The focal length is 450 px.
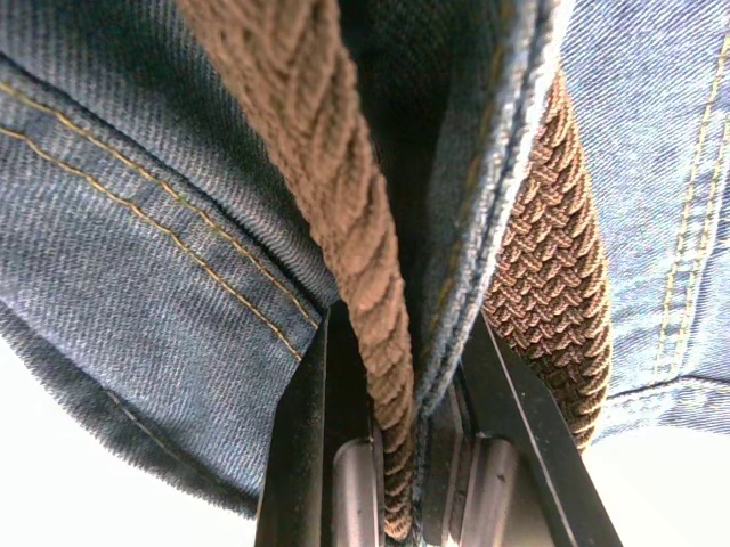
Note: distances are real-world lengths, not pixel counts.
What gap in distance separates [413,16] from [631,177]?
2.74 inches

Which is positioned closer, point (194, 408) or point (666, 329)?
point (194, 408)

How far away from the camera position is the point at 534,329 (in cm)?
8.6

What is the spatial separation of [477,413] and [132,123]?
0.218ft

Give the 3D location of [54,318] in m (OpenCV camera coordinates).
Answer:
(-0.054, 0.008, 0.076)

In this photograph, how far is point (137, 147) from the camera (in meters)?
0.07

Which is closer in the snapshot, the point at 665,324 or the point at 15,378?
the point at 15,378

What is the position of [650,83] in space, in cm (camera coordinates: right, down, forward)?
(6.1, -4.0, 9.4)

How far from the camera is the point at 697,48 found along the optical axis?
0.09 meters

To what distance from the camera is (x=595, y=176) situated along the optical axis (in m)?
0.10

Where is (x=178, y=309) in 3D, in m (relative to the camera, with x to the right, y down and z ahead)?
(-0.035, 0.007, 0.083)

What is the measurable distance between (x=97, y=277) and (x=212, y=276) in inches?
0.76

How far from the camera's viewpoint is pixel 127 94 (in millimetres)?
66

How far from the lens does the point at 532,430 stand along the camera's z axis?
58 millimetres

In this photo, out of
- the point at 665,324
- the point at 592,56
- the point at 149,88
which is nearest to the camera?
the point at 149,88

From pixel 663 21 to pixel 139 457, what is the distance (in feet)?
0.46

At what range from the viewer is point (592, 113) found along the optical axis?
0.306ft

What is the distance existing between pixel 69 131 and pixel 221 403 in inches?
2.26

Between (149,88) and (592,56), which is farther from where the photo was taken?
(592,56)

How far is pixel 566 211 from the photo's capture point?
76 millimetres

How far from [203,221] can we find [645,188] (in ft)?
0.33

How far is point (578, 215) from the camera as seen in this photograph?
7.6 cm

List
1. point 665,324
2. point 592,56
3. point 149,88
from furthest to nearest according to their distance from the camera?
point 665,324
point 592,56
point 149,88
